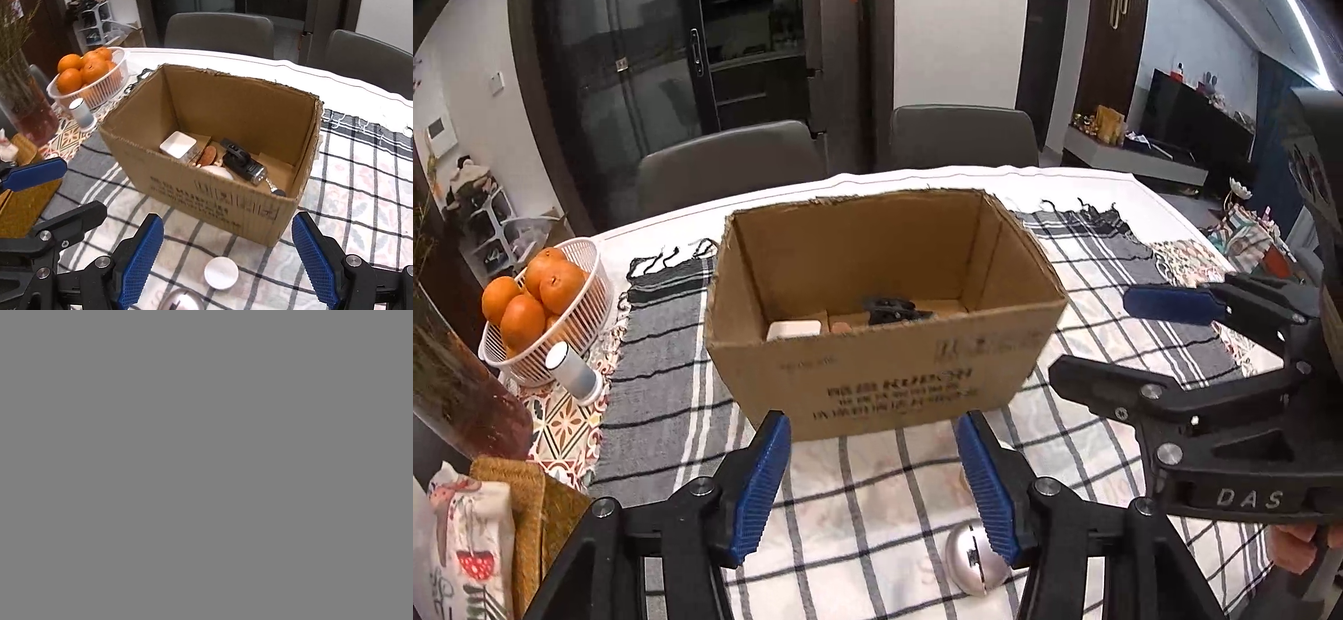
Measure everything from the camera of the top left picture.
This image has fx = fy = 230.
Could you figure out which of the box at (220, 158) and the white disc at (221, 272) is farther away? The box.
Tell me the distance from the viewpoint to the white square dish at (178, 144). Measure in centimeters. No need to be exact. ~36 centimeters.
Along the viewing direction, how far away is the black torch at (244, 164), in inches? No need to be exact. ~13 inches.
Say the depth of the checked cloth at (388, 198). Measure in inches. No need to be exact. ~12 inches.
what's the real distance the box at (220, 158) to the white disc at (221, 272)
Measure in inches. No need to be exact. ~7 inches.
